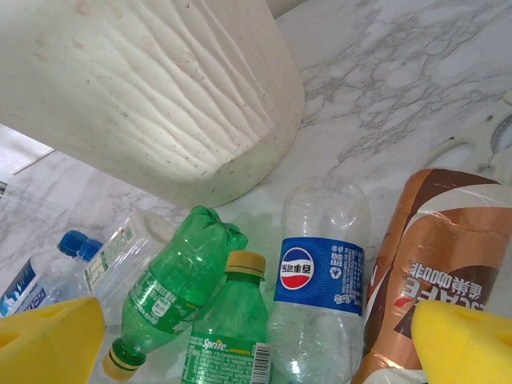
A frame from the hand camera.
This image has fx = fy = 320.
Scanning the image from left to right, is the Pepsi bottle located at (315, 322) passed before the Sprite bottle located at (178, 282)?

No

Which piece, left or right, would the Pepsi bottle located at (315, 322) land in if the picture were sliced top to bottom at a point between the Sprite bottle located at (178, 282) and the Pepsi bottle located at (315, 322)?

Right

